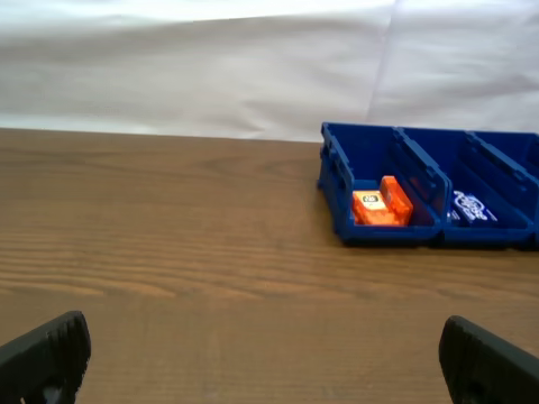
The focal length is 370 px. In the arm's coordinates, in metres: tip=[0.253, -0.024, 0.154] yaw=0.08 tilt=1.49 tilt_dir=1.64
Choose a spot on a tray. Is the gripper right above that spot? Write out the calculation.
Tray: at (445, 191)
Going straight down, the gripper lands: below the picture
Offset right in the picture ≈ 0.175 m
Offset up in the picture ≈ 0.257 m
Picture right, in the arm's axes = (cos(yaw), sin(yaw)) = (cos(0.08), sin(0.08)) = (0.997, 0.080)
Picture up, in the arm's axes = (-sin(yaw), cos(yaw)) = (-0.080, 0.997)
Move = offset right × picture right + offset up × picture up = 0.175 × (0.997, 0.080) + 0.257 × (-0.080, 0.997) = (0.154, 0.270) m
Target = tip + move = (0.253, -0.024) + (0.154, 0.270) = (0.407, 0.246) m
Distance to move = √(0.154² + 0.270²) = 0.311 m
Lined up (within 0.02 m)? 0.311 ≥ 0.02, so no
